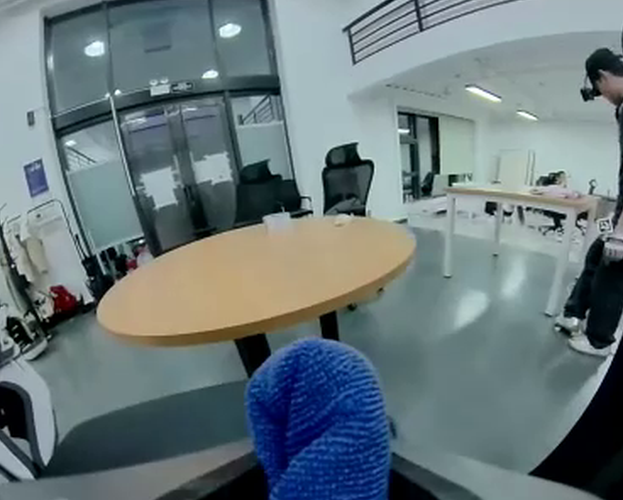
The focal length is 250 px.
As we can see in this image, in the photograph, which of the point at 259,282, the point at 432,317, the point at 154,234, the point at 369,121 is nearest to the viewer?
the point at 259,282

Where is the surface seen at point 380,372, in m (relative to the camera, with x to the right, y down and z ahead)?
(0.345, 0.600, 1.141)

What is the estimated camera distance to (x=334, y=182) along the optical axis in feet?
6.893

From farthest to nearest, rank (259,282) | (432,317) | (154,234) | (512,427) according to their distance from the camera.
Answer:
(154,234) > (432,317) > (512,427) > (259,282)

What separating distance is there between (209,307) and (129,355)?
1.852 meters

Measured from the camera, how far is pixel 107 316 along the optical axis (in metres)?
0.498

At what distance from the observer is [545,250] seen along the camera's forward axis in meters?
2.418

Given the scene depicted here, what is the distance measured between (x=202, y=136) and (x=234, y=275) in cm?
398.9

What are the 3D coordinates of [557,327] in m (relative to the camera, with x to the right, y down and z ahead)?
(1.526, 0.395, 1.131)

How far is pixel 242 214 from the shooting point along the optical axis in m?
2.268

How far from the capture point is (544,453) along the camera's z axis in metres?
0.520

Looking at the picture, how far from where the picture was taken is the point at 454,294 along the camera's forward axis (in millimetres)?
1774

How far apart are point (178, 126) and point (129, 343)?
4.157 m

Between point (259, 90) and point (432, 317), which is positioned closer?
point (432, 317)

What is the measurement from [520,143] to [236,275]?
23.829 feet

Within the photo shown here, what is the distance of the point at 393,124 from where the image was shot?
500.4 cm

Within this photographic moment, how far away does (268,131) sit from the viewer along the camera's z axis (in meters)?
4.285

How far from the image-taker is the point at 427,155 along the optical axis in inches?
238.03

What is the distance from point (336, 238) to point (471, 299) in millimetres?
1447

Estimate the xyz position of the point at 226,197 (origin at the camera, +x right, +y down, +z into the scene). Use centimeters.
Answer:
(-136.4, -86.9, 410.0)

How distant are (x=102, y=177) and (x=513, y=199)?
4725 millimetres

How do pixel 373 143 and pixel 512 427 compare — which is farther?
pixel 373 143
